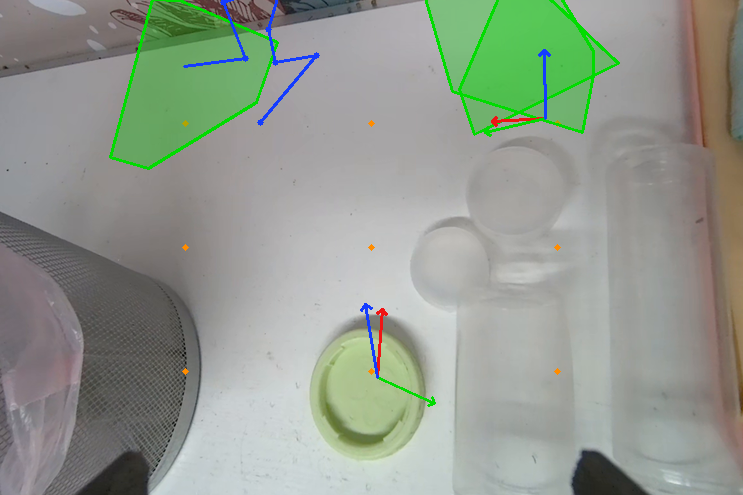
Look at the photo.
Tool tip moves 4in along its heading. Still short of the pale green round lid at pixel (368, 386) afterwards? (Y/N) Y
